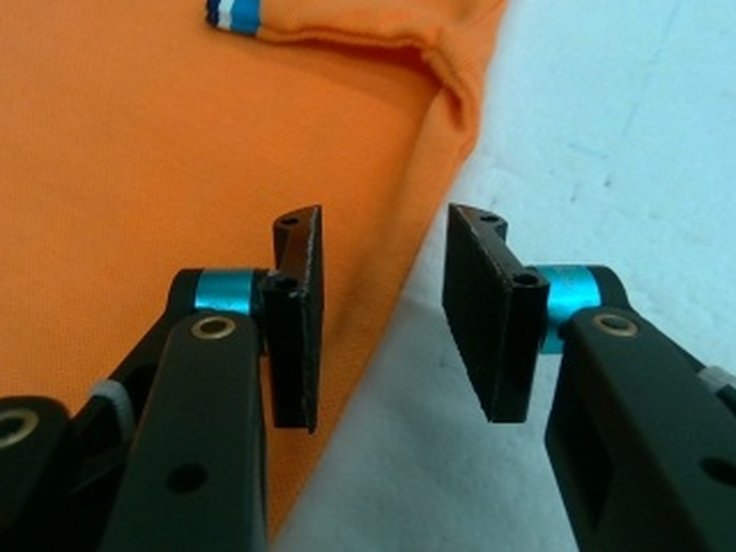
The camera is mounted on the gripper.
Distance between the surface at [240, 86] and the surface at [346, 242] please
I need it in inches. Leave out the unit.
2.4

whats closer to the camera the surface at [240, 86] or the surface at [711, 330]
surface at [711, 330]

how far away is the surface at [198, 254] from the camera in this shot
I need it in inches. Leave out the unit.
4.7

